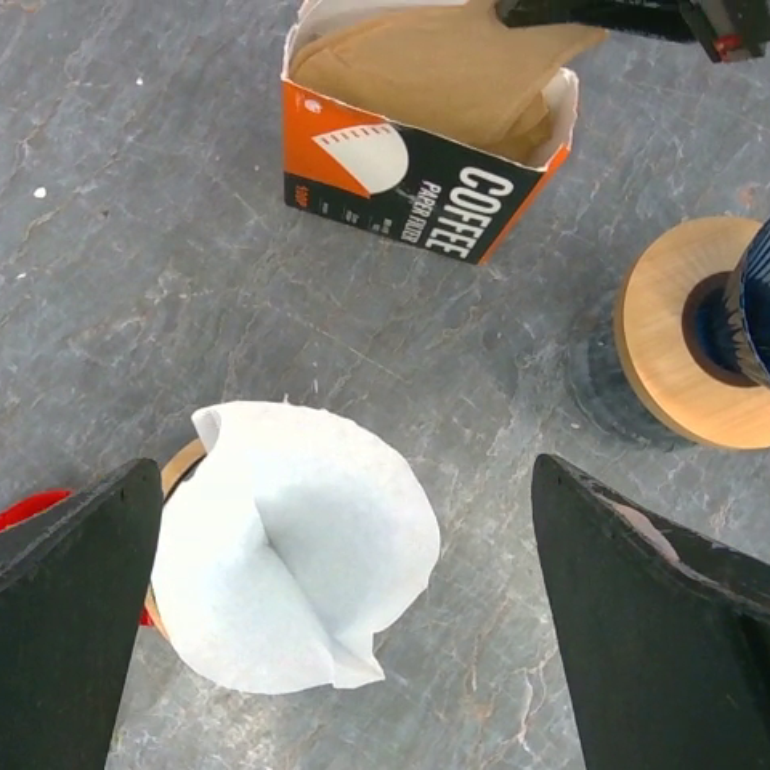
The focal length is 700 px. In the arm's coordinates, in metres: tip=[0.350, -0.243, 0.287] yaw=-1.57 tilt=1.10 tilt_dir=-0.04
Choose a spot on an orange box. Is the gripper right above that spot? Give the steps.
Orange box: at (385, 177)
Where the gripper would land: (321, 506)
Gap right in the picture ≈ 0.036 m
Gap up in the picture ≈ 0.178 m
Picture right, in the arm's axes = (cos(yaw), sin(yaw)) = (cos(-1.57), sin(-1.57)) = (0.001, -1.000)
Picture up, in the arm's axes = (-sin(yaw), cos(yaw)) = (1.000, 0.001)
Move = gap right × picture right + gap up × picture up = 0.036 × (0.001, -1.000) + 0.178 × (1.000, 0.001) = (0.178, -0.036) m
New position = tip + move = (0.350, -0.243) + (0.178, -0.036) = (0.528, -0.279) m
Distance to move = √(0.178² + (-0.036)²) = 0.182 m
Lined up (within 0.02 m)? 0.182 ≥ 0.02, so no
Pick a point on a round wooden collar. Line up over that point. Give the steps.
Round wooden collar: at (717, 408)
Where the gripper would land: (321, 506)
Gap right in the picture ≈ 0.193 m
Gap up in the picture ≈ 0.047 m
Picture right, in the arm's axes = (cos(yaw), sin(yaw)) = (cos(-1.57), sin(-1.57)) = (0.001, -1.000)
Picture up, in the arm's axes = (-sin(yaw), cos(yaw)) = (1.000, 0.001)
Move = gap right × picture right + gap up × picture up = 0.193 × (0.001, -1.000) + 0.047 × (1.000, 0.001) = (0.047, -0.193) m
New position = tip + move = (0.350, -0.243) + (0.047, -0.193) = (0.397, -0.436) m
Distance to move = √(0.047² + (-0.193)²) = 0.199 m
Lined up before the move (within 0.02 m)? 0.199 ≥ 0.02, so no
